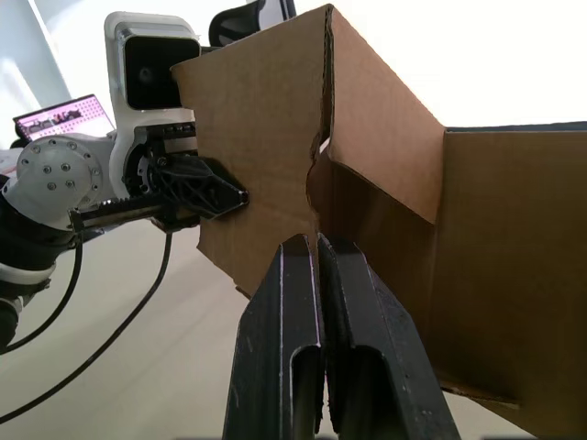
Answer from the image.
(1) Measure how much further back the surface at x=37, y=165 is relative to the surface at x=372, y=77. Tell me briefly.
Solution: My estimate is 140 millimetres.
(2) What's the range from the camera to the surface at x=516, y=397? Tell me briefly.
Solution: 101 millimetres, roughly.
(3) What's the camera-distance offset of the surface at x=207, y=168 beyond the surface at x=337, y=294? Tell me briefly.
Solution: That's about 95 millimetres.
